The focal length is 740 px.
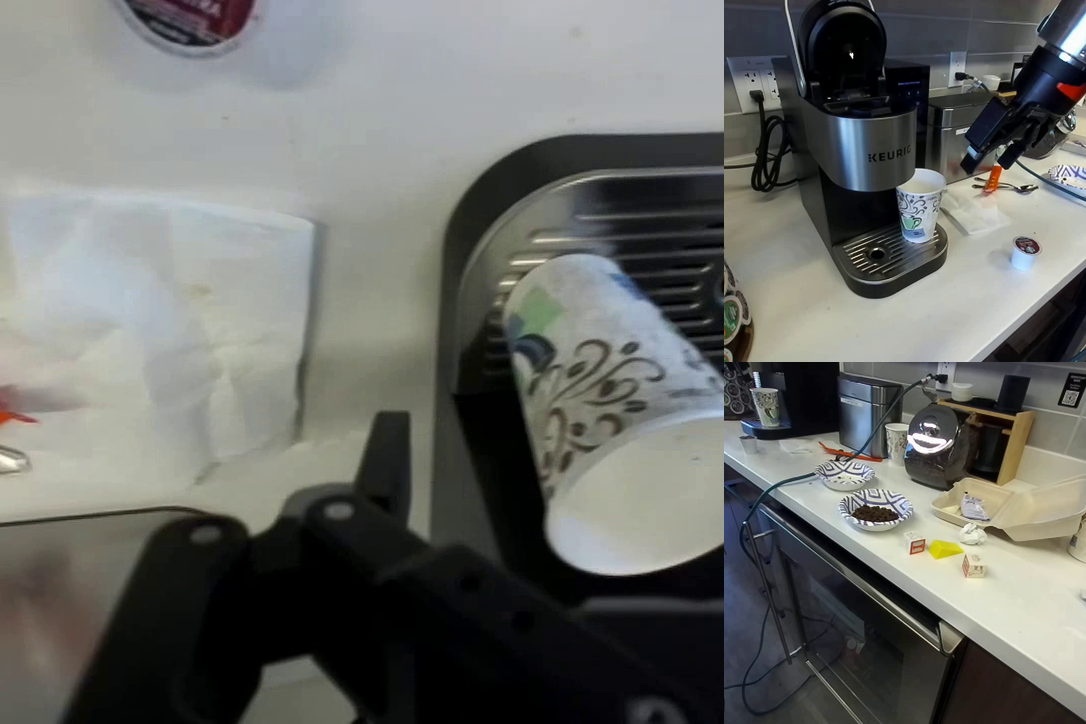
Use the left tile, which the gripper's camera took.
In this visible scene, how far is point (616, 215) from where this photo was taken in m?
0.303

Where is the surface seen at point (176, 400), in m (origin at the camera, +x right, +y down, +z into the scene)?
(-0.091, 0.019, 0.387)

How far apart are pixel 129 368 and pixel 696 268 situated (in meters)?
0.272

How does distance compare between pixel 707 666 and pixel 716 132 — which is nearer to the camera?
pixel 707 666

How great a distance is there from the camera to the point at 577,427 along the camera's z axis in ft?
0.792

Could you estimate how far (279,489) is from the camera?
453 millimetres

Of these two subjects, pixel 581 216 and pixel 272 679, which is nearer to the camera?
pixel 581 216

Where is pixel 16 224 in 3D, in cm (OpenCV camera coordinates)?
(-13.7, -5.5, 32.1)

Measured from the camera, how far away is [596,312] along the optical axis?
27.4 cm

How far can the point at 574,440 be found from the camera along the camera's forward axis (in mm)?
240

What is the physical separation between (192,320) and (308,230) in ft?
0.236

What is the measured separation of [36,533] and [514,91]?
347 mm

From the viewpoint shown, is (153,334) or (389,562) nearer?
(389,562)

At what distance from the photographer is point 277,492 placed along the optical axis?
454 mm

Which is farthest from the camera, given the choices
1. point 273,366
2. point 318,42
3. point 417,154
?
point 273,366

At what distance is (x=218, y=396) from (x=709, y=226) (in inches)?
9.88

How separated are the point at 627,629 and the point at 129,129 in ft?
0.900

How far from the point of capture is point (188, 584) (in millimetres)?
101

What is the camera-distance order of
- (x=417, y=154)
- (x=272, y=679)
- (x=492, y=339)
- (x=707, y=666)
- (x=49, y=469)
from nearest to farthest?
(x=707, y=666) → (x=417, y=154) → (x=492, y=339) → (x=49, y=469) → (x=272, y=679)

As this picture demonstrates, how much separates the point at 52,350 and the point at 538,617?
1.056 feet

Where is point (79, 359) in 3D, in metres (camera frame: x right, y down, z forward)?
(-0.129, -0.001, 0.365)

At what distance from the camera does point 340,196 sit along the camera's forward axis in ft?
1.078

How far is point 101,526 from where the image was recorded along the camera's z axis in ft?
1.453
